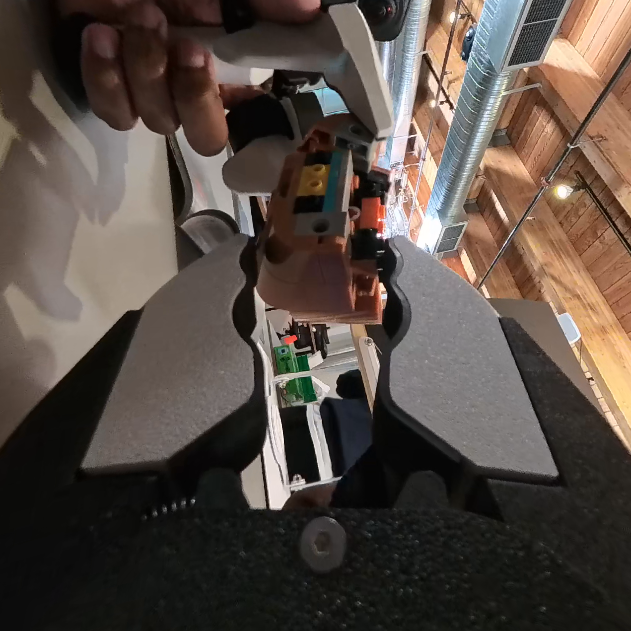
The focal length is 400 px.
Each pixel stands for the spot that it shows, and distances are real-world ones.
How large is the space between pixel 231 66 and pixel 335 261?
0.420 ft

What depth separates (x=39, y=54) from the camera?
0.524 feet

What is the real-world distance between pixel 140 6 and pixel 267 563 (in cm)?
21.3

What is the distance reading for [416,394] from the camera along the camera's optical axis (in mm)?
77

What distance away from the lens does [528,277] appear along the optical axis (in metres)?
4.602

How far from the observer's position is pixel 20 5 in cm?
15.1

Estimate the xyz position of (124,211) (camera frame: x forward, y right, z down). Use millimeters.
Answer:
(219, -106, -59)

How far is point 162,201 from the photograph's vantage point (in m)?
0.284

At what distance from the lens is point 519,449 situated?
0.069m

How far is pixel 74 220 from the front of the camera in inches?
6.67

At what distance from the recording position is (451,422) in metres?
0.072

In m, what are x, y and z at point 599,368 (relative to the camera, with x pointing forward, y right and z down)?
(3.257, 2.295, 0.393)

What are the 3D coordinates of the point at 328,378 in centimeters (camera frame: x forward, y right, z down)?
(298.0, 10.5, 42.2)

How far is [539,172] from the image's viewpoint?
3.837 meters

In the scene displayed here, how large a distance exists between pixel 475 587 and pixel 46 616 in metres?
0.048
